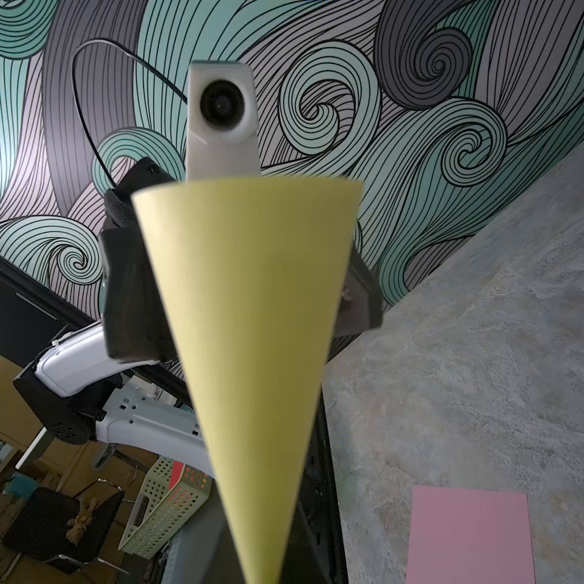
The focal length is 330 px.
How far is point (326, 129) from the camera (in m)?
0.577
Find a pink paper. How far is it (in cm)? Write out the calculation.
Pixel: (470, 528)
Endpoints: (410, 535), (530, 535)
Apparent span = 530 − 410 = 120 px
Physical span ≈ 11.5 cm
Depth = focal length × physical span ÷ apparent span = 330 × 11.5 ÷ 120 = 31.6 cm
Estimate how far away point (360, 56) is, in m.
0.528
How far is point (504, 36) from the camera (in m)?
0.504
